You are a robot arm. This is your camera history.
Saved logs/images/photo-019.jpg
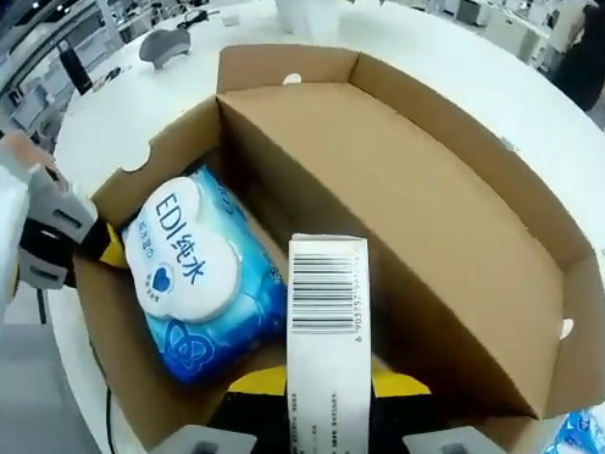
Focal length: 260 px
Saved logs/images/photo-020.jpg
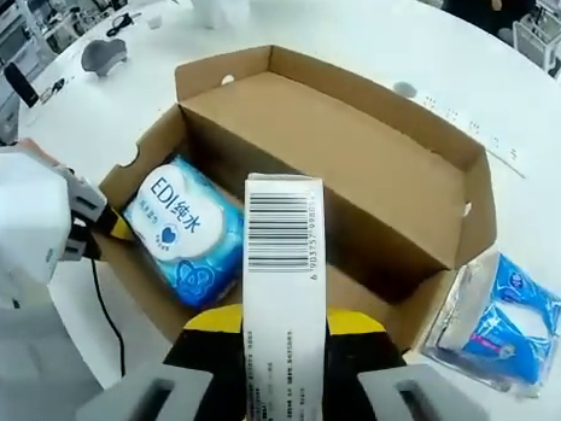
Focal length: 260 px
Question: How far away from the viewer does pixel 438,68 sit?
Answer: around 0.360 metres

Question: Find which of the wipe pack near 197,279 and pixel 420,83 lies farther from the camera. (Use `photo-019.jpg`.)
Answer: pixel 420,83

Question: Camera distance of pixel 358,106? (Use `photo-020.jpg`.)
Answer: around 0.266 metres

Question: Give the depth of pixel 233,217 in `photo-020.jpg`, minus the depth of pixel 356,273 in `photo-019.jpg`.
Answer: 0.127 metres

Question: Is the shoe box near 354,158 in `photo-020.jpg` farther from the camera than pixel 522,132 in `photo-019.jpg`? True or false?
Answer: false

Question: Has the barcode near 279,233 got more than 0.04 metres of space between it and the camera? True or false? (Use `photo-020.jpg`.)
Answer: true

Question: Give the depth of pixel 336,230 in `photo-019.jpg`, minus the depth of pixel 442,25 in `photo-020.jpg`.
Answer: -0.318 metres

